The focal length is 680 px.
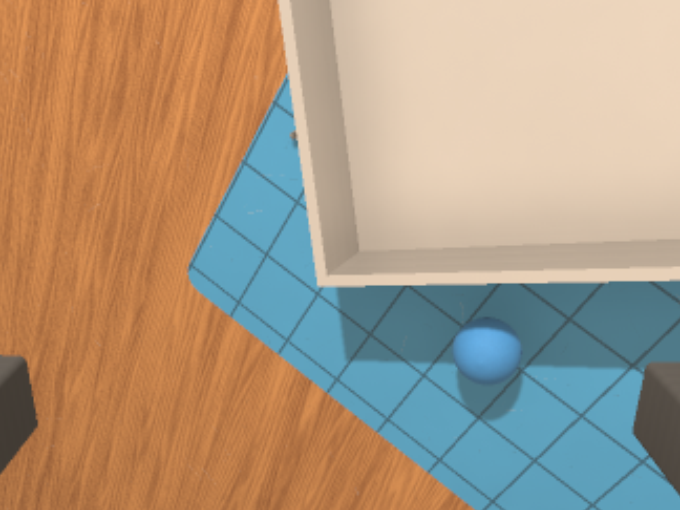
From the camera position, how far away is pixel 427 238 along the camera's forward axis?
0.370 metres

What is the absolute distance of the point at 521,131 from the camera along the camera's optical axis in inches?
13.36

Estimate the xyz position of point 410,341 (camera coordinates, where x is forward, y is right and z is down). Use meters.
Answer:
(0.392, 0.041, 0.050)

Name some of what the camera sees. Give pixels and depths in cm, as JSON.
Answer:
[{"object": "ball", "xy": [487, 351], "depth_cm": 34.0}, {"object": "bin", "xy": [618, 36], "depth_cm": 31.5}]

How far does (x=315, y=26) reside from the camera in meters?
0.340

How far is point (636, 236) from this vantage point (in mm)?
332

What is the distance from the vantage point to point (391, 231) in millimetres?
376

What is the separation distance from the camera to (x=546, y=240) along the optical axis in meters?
0.347

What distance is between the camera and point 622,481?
0.367 metres

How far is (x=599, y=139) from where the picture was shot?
32.8 centimetres
